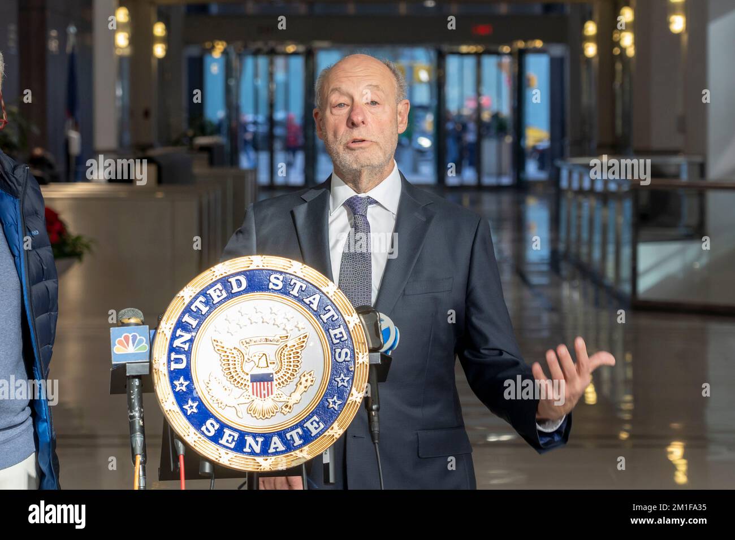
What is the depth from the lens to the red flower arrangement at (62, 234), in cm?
623.8
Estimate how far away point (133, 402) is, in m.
1.422
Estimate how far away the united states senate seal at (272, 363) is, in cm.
140.9
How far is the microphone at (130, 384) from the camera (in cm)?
140.9
